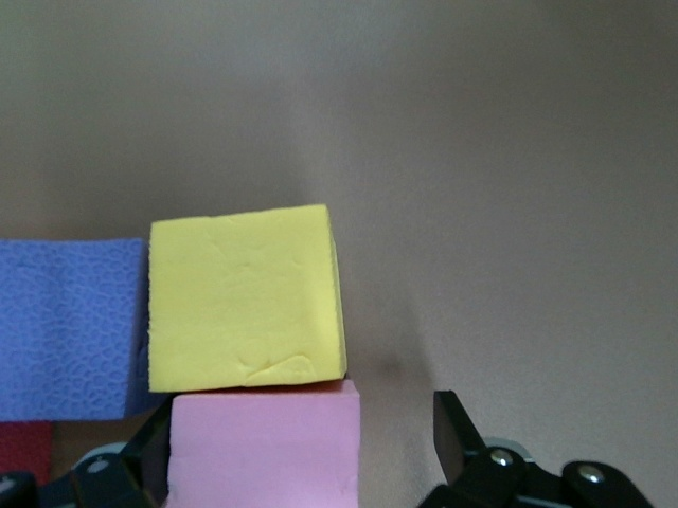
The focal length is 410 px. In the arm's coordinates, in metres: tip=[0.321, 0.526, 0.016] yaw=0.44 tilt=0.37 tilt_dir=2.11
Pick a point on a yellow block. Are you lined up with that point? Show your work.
Yellow block: pixel (245, 295)
Where the gripper would land: (314, 404)
Error right in the picture ≈ -0.019 m
Error up in the picture ≈ 0.039 m
Picture right, in the arm's axes = (cos(yaw), sin(yaw)) = (cos(0.44), sin(0.44)) = (0.905, 0.426)
Picture up, in the arm's axes = (-sin(yaw), cos(yaw)) = (-0.426, 0.905)
Move = error right · picture right + error up · picture up = -0.019 · (0.905, 0.426) + 0.039 · (-0.426, 0.905) = (-0.034, 0.027) m
New position = tip + move = (0.321, 0.526) + (-0.034, 0.027) = (0.287, 0.553) m
Length of the move = √((-0.034)² + 0.027²) = 0.043 m
Lined up (within 0.02 m)? 0.043 ≥ 0.02, so no
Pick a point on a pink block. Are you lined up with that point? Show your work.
Pink block: pixel (264, 445)
Where the gripper would land: (314, 404)
Error right in the picture ≈ -0.011 m
Error up in the picture ≈ -0.008 m
Picture right, in the arm's axes = (cos(yaw), sin(yaw)) = (cos(0.44), sin(0.44)) = (0.905, 0.426)
Picture up, in the arm's axes = (-sin(yaw), cos(yaw)) = (-0.426, 0.905)
Move = error right · picture right + error up · picture up = -0.011 · (0.905, 0.426) + (-0.008) · (-0.426, 0.905) = (-0.007, -0.012) m
New position = tip + move = (0.321, 0.526) + (-0.007, -0.012) = (0.314, 0.514) m
Length of the move = √((-0.007)² + (-0.012)²) = 0.014 m
Lined up (within 0.02 m)? 0.014 < 0.02, so yes
